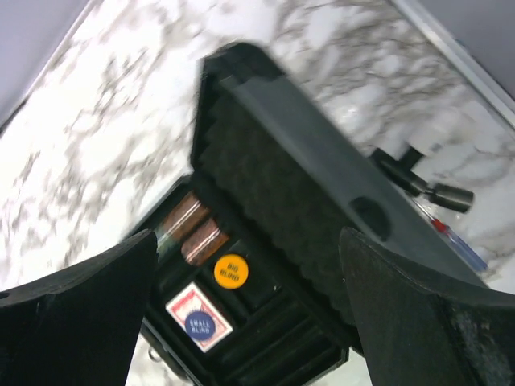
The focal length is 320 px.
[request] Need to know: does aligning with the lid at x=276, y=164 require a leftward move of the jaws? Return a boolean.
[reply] false
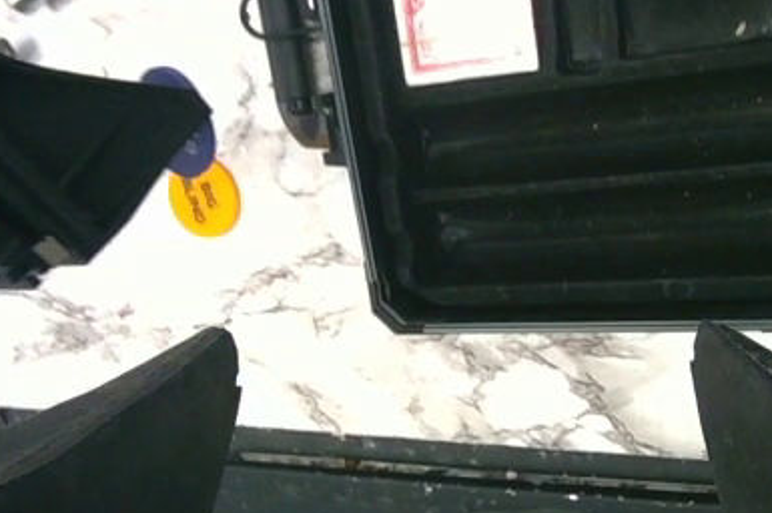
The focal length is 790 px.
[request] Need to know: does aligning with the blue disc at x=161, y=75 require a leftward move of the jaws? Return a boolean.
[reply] true
